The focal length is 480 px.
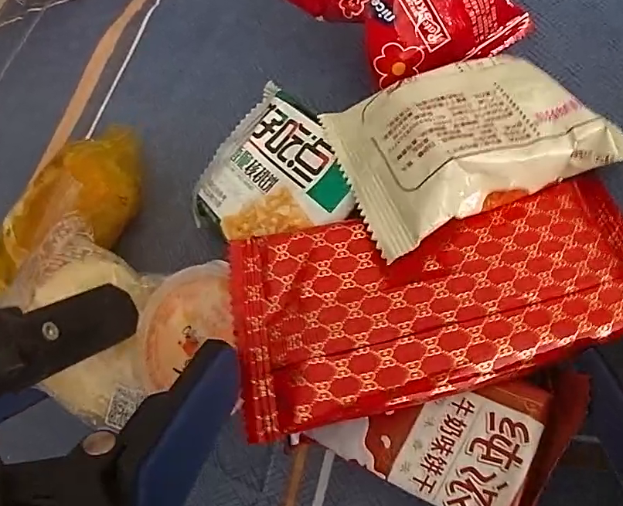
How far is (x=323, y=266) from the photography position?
0.428ft

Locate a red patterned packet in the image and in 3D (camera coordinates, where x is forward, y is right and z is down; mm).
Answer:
[444,310], at (116, 33, 15)

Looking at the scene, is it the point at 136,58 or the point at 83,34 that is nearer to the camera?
the point at 136,58

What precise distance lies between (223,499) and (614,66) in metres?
0.22

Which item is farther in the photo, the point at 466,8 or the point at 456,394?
the point at 466,8

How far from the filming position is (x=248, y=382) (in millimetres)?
113

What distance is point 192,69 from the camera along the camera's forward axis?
0.773 ft

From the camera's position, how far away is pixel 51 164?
0.585 ft

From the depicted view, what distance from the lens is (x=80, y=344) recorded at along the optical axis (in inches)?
5.09

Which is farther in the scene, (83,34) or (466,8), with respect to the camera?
(83,34)

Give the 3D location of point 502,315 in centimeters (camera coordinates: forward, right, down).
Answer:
(11.2, 4.7, 1.6)

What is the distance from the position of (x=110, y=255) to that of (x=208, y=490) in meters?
0.09

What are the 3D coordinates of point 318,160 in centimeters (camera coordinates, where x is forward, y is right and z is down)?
(15.1, 0.2, -3.0)

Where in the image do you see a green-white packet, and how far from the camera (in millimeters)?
[274, 171], 159 millimeters

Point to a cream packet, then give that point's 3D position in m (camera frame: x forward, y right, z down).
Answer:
(468, 147), at (0.123, 0.042, -0.029)

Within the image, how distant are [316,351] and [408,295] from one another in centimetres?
2.8

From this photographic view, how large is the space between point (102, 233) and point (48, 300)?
1.50 inches

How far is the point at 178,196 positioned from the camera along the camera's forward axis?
0.677 feet

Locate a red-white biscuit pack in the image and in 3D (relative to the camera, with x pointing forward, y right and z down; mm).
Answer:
[460,464], at (106, 35, 54)

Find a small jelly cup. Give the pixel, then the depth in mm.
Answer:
(189,317), 140 mm

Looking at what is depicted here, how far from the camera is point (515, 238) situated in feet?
0.40

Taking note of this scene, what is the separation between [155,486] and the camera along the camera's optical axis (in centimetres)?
7.3
